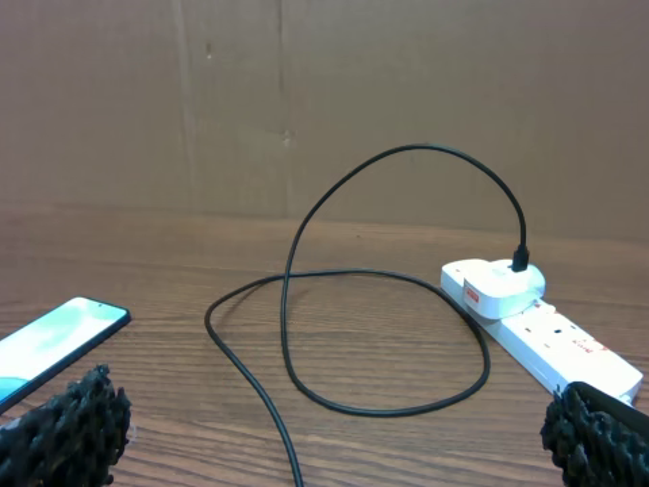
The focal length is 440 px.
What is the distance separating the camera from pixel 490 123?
551 millimetres

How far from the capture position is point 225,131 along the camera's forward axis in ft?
2.042

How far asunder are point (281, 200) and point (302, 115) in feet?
0.418

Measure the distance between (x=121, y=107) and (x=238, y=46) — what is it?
0.653 feet

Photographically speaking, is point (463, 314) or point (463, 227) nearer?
point (463, 314)

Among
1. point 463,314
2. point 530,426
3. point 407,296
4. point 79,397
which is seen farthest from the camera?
point 407,296

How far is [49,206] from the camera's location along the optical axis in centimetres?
70.5

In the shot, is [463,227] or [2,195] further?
[2,195]

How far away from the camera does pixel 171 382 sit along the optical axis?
0.358m

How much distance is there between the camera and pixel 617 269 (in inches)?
19.87

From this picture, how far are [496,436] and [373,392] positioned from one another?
93 mm

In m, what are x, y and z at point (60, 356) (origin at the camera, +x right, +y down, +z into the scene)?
(-0.220, 0.094, 0.375)

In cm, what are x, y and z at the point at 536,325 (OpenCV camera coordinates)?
(18.3, 7.1, 36.9)

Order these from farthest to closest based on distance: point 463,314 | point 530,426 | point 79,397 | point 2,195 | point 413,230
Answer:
point 2,195
point 413,230
point 463,314
point 530,426
point 79,397

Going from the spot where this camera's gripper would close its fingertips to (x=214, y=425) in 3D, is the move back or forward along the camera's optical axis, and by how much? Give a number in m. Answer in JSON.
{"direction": "forward", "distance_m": 0.223}

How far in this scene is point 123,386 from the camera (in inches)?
13.95

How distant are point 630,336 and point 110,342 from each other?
0.479 meters

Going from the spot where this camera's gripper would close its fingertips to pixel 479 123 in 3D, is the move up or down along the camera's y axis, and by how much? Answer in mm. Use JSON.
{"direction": "up", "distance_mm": 189}

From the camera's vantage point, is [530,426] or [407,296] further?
[407,296]

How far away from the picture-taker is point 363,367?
0.368 metres

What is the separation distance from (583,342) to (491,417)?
106mm

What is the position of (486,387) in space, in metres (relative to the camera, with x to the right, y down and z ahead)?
(0.129, 0.114, 0.342)

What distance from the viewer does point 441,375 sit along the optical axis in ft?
1.165

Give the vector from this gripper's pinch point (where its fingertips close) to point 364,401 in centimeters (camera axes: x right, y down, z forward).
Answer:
(2.6, 8.6, 23.9)

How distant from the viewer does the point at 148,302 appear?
46.1 centimetres

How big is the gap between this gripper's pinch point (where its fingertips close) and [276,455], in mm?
229

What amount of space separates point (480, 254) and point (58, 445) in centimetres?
52.6
